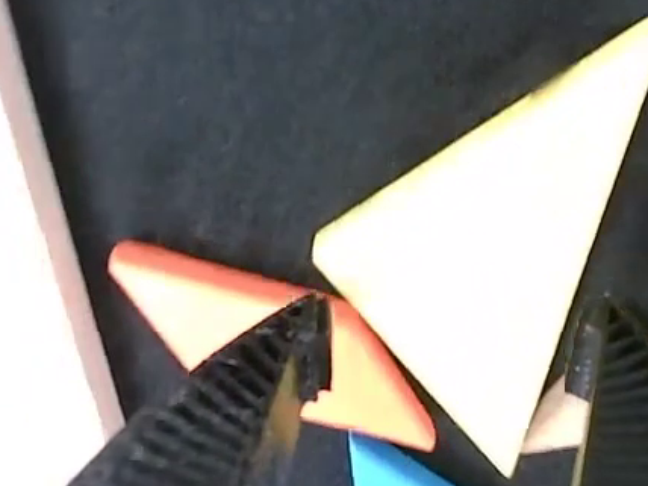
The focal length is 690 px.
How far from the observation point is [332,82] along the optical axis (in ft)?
0.381

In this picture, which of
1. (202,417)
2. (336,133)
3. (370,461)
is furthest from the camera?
(370,461)

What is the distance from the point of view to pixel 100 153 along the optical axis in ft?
0.418

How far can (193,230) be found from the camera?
0.438 ft

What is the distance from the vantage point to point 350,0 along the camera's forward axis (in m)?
0.109

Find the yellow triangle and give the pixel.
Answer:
[506, 264]

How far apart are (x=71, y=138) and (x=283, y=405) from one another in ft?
0.202

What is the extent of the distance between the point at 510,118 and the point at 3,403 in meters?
0.125

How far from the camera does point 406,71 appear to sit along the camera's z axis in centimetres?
11.4

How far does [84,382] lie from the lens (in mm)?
152

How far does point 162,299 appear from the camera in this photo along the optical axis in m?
0.133

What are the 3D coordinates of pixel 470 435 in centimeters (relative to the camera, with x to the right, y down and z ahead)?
(3.0, 4.0, 14.1)

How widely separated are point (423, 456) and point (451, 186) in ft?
0.232

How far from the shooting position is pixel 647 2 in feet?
0.343

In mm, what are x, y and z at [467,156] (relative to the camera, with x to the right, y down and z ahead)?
(24, -15, 114)

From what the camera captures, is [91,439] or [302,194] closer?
[302,194]

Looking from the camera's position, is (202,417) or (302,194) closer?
(202,417)

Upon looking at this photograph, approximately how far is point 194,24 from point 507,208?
61 millimetres
